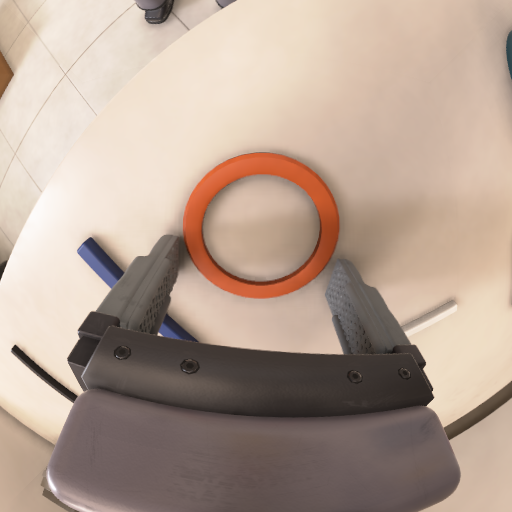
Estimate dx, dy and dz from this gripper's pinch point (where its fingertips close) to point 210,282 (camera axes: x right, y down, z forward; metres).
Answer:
(-0.030, 0.010, 0.009)

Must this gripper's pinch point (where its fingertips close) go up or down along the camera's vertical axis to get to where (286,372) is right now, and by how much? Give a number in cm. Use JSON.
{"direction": "down", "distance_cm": 2.3}

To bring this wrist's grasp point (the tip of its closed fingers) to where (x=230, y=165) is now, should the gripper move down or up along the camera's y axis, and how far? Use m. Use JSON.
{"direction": "up", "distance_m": 0.052}

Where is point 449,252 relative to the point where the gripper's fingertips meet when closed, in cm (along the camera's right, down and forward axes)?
(14.5, -0.9, 0.2)

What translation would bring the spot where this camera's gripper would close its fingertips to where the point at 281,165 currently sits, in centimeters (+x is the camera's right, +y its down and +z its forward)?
(1.2, -5.2, -3.0)

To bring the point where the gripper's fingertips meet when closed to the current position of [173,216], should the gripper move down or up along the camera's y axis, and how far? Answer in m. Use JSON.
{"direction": "up", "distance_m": 0.030}

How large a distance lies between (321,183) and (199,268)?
8.5cm

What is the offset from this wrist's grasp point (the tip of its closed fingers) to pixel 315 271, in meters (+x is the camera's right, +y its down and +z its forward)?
(0.036, 0.003, -0.001)

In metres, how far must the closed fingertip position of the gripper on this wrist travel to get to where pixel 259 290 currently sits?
0.016

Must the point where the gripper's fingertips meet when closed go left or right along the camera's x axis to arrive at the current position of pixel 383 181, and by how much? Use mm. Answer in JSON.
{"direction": "right", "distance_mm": 74}

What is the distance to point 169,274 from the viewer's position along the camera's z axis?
13.2 centimetres

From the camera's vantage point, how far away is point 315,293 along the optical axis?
16.8cm

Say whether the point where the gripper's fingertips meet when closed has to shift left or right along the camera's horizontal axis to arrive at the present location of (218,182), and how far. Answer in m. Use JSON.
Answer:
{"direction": "left", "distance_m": 0.020}

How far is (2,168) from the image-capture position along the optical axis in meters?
0.843

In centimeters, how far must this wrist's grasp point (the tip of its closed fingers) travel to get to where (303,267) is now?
2.9

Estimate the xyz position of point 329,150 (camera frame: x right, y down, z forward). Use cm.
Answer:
(3.9, -5.6, 12.5)

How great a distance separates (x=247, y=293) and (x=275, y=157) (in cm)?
8.3

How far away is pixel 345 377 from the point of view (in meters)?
0.060

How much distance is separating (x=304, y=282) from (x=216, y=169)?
0.278ft

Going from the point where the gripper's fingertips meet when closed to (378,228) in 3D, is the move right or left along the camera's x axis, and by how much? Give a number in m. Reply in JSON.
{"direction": "right", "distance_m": 0.075}
